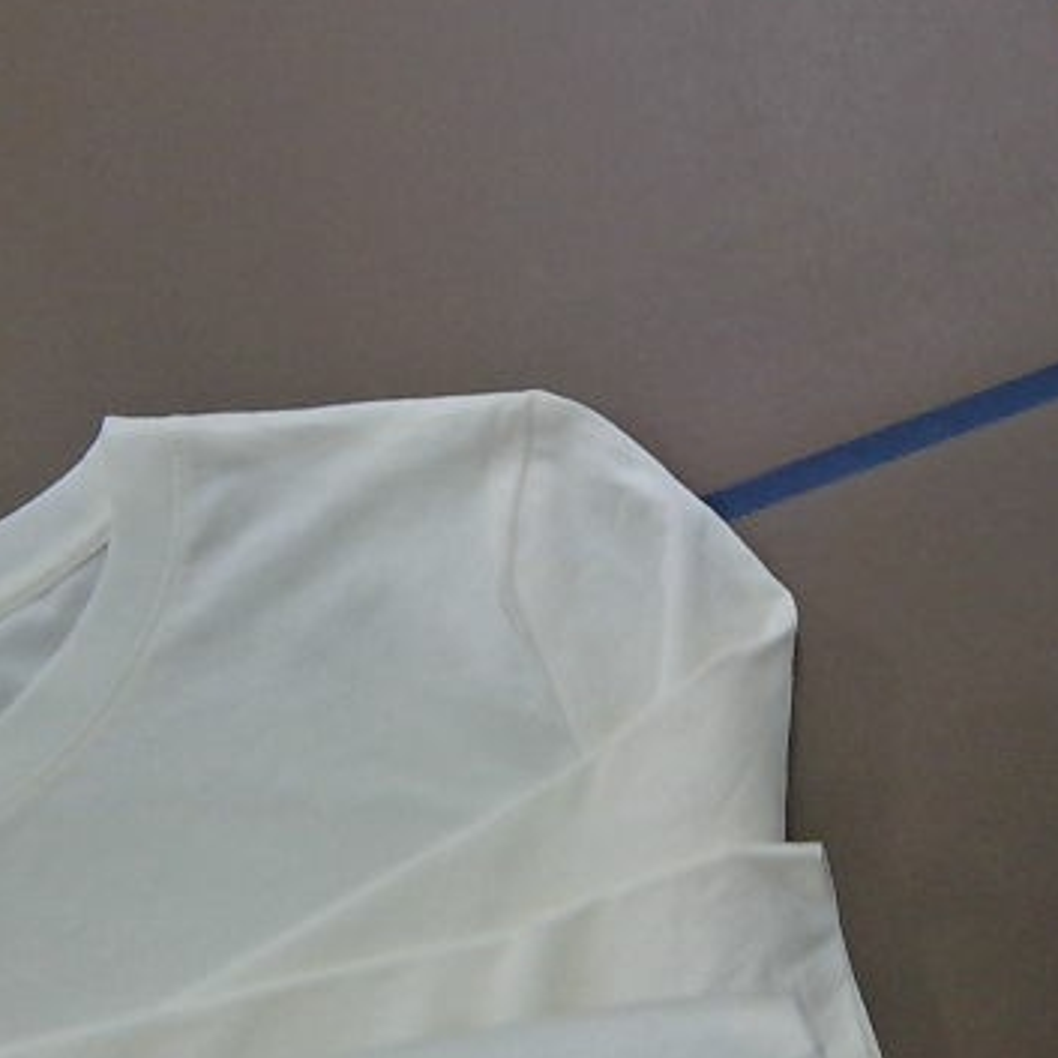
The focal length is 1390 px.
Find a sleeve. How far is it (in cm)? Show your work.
Pixel: (639, 597)
Opposite edges: (532, 393), (694, 684)
Size in the image = √((694 − 532)² + (684 − 393)²) = 333 px
Real size ≈ 10.0 cm
Depth = focal length × real size / size in the image = 1390 × 10.0 / 333 = 41.7 cm
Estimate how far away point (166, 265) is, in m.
0.449
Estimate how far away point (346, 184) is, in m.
0.452
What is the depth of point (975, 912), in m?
0.364
